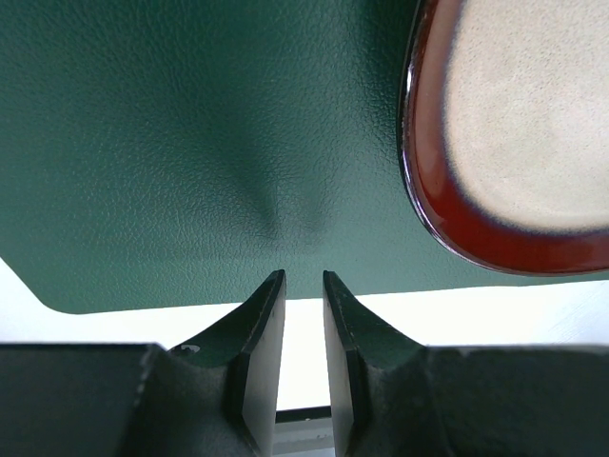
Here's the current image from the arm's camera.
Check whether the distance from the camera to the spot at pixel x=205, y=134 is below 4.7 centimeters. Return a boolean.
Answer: False
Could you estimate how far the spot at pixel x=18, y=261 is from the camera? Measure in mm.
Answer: Estimated at 142 millimeters.
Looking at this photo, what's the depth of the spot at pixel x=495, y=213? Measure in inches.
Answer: 5.4 inches from the camera.
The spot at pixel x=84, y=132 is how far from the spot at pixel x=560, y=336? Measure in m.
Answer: Close to 0.338 meters.
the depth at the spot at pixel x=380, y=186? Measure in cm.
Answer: Depth: 13.5 centimeters.
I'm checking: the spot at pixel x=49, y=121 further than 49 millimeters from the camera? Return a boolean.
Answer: True
